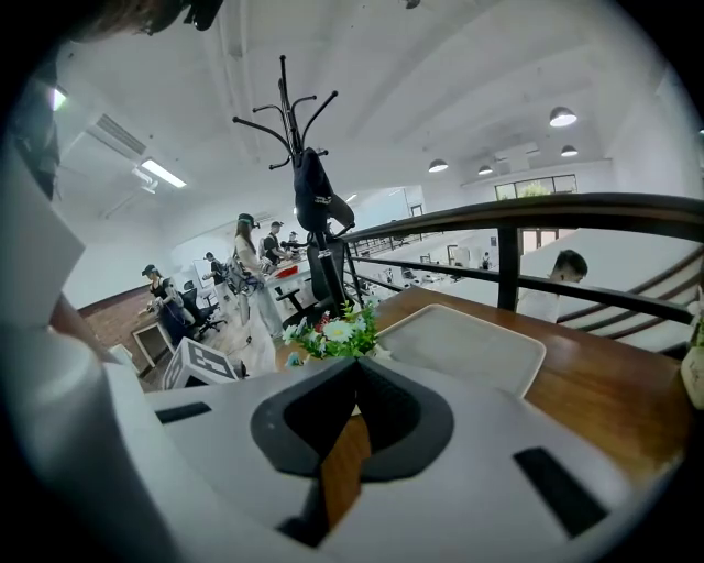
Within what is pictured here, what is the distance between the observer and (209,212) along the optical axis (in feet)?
10.02

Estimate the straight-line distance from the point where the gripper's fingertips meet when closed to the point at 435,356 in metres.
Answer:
0.27

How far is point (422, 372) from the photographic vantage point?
8.0 cm

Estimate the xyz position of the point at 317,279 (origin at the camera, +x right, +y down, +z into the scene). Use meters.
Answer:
(-0.387, 0.024, 1.581)

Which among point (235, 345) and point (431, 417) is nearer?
point (431, 417)

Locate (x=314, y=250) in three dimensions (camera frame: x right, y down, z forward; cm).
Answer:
(-41.4, -26.1, 155.1)

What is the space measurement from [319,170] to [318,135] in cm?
367.5

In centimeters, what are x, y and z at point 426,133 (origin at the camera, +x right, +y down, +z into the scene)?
(174.9, -366.1, 326.7)

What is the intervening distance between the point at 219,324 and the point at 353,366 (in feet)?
14.28

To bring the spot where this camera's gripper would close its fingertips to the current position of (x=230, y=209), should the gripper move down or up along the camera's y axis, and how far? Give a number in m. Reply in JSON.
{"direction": "up", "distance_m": 1.675}

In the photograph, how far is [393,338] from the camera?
38.8 centimetres

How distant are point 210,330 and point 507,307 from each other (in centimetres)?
459.9

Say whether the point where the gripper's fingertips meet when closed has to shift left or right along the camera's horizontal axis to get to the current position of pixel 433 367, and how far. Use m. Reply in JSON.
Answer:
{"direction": "right", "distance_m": 0.152}

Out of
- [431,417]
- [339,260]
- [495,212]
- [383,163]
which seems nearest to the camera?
[431,417]

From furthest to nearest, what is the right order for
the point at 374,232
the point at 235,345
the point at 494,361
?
the point at 235,345, the point at 374,232, the point at 494,361

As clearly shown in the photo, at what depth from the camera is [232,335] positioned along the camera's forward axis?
2395mm

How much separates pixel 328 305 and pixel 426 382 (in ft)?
3.50

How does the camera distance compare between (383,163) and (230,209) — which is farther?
(383,163)

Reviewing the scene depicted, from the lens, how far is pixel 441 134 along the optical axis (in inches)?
129.50

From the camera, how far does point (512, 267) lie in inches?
15.22

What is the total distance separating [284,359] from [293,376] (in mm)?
443

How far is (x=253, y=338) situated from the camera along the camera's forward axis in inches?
85.29

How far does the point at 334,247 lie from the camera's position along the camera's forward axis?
4.547ft

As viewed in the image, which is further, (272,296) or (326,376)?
(272,296)

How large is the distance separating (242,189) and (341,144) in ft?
8.20

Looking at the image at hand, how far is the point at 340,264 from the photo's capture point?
1380 mm

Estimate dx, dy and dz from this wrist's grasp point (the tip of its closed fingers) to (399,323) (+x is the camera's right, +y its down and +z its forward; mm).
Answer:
(119, 70, 318)
